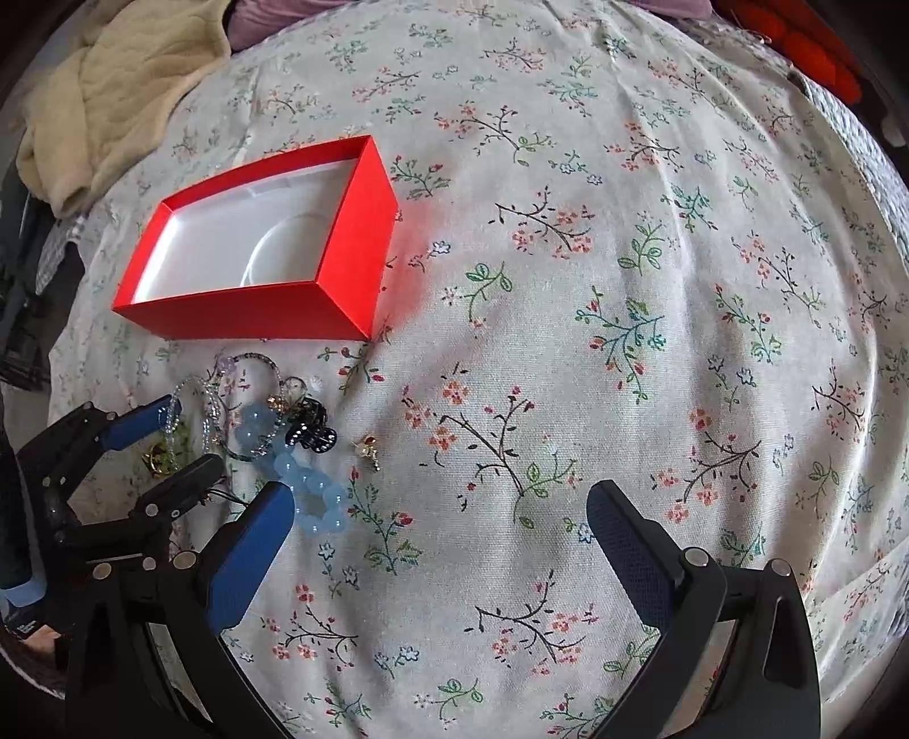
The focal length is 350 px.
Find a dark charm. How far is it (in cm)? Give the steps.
Position in the image: (307, 416)
Edge pixels: (306, 448), (318, 402)
Size in pixels = sqrt((318 - 306)^2 + (448 - 402)^2) = 48 px
Real size ≈ 2.3 cm
Distance = focal length * real size / size in pixels = 350 * 2.3 / 48 = 16.8 cm
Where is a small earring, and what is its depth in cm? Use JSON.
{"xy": [367, 447], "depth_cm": 15.7}
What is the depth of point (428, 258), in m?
0.17
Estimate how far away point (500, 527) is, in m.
0.14
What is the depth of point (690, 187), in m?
0.15
